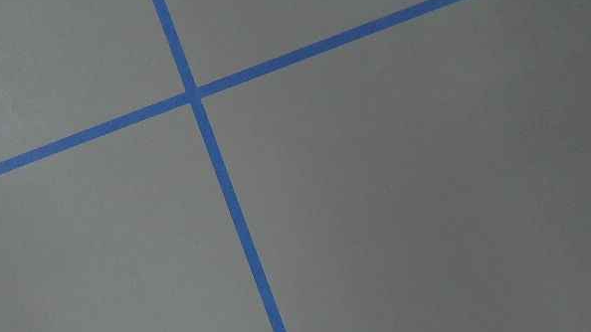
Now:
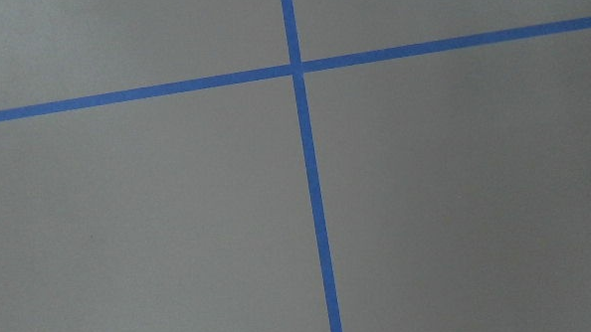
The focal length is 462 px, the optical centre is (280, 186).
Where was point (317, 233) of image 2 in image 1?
[249, 258]
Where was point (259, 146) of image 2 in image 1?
[171, 183]
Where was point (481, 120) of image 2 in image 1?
[391, 110]
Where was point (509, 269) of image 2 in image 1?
[451, 256]
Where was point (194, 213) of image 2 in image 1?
[120, 264]
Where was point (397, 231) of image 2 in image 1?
[329, 240]
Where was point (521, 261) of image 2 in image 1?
[461, 245]
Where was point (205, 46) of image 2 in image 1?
[95, 91]
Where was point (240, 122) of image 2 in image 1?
[147, 162]
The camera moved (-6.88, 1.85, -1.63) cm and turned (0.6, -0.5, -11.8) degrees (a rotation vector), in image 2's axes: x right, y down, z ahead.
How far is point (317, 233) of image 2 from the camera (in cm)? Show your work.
Same point in image 1: (249, 258)
Lens distortion: small
With the camera's turn undone = (249, 258) rotated by (-0.6, 0.5, 11.8) degrees = (238, 255)
Parallax in x = 238 - 317 = -79 px
Pixels from centre = 238 - 280 = -42 px
Depth = (focal length * move right - pixels from centre * move ahead) / parallax = (462 * (-6.88) - (-42) * (-1.63)) / (-79) = (-3178.56 - 68.46) / (-79) = -3247.02 / (-79) = 41.1 cm
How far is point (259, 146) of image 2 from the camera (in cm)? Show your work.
Same point in image 1: (171, 183)
Lens distortion: small
With the camera's turn undone = (171, 183) rotated by (-0.6, 0.5, 11.8) degrees = (178, 166)
Parallax in x = 178 - 259 = -81 px
Pixels from centre = 178 - 280 = -102 px
Depth = (focal length * move right - pixels from centre * move ahead) / parallax = (462 * (-6.88) - (-102) * (-1.63)) / (-81) = (-3178.56 - 166.26) / (-81) = -3344.82 / (-81) = 41.3 cm
